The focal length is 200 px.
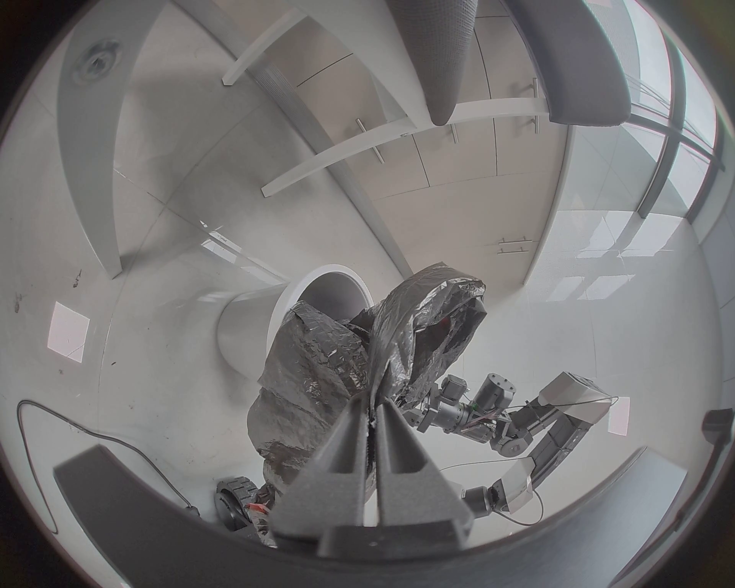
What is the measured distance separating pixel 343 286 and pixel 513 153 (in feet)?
1.965

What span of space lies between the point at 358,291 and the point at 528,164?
626mm

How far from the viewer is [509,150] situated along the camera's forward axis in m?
0.406

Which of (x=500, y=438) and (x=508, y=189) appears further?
(x=508, y=189)

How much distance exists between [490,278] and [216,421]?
1324mm

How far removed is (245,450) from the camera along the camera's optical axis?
33.1 cm

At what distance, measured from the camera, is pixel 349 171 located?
2.124ft

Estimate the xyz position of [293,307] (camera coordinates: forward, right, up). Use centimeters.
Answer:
(20.5, -8.0, -1.4)

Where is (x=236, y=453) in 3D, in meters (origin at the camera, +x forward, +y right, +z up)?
(0.309, -0.286, -0.347)

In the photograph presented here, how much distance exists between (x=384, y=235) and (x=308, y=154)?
0.518m

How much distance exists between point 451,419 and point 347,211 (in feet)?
2.501

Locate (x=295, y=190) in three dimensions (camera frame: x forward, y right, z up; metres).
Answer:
(0.519, -0.208, 0.302)

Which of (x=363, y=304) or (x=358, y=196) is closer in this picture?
(x=363, y=304)

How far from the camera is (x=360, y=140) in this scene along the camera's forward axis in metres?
0.280

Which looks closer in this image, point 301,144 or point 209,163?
point 209,163

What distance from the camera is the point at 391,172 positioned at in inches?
22.58

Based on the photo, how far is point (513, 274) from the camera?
97.0 cm

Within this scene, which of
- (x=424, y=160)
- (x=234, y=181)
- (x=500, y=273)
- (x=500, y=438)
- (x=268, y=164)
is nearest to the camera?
(x=500, y=438)

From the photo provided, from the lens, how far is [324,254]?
2.082 ft

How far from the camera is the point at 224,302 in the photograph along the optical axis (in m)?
0.340

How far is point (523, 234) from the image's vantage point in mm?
683

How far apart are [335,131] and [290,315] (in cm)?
55.2

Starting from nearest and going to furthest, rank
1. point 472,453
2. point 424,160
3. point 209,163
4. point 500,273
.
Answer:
point 209,163, point 424,160, point 472,453, point 500,273
